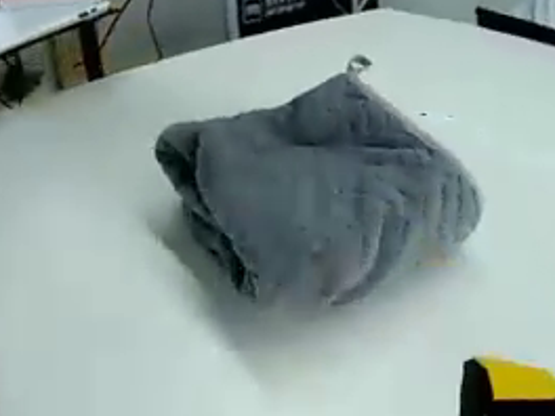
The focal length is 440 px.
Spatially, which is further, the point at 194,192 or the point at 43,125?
the point at 43,125

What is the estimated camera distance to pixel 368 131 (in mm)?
325

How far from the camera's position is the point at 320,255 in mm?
241

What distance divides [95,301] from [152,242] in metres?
0.073

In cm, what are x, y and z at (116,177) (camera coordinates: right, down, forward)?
(-16.4, -2.9, 43.0)

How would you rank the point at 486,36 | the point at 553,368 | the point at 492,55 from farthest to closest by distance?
the point at 486,36
the point at 492,55
the point at 553,368

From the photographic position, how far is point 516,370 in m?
0.093

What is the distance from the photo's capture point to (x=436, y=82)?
60.0cm

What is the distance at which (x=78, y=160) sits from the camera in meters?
0.464

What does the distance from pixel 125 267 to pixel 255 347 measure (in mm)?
125

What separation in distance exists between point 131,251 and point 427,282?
8.81 inches

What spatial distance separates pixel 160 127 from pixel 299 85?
21.2 centimetres

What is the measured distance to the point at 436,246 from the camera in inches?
11.13

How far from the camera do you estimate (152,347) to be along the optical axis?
10.25 inches

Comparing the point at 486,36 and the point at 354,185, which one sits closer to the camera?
the point at 354,185

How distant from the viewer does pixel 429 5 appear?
2340mm

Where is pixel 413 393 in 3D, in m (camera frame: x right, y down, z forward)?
(0.077, 0.105, 0.225)

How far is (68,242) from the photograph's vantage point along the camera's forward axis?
0.346 meters

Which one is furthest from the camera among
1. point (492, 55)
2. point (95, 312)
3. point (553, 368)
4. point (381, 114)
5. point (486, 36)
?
point (486, 36)

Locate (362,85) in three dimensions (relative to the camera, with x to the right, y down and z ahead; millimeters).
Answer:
(70, -98, 345)

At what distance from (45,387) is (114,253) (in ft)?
0.431

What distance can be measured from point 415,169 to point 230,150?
0.406ft

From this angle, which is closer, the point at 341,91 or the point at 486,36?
the point at 341,91
